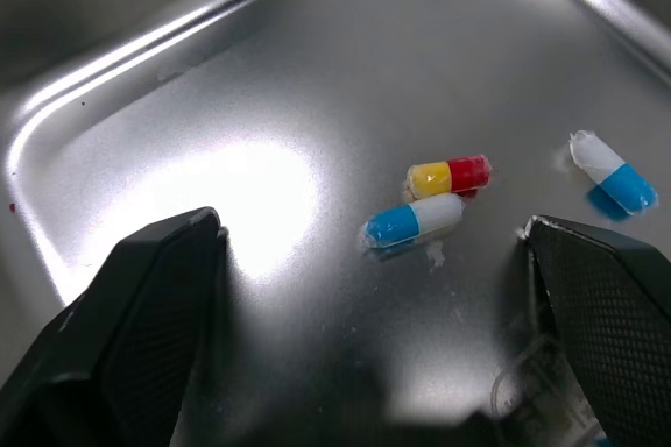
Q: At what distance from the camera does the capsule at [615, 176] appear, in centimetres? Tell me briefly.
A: Somewhere near 10.5 centimeters.
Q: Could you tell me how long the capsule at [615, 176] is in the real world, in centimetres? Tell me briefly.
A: Best guess, 2.4 centimeters.
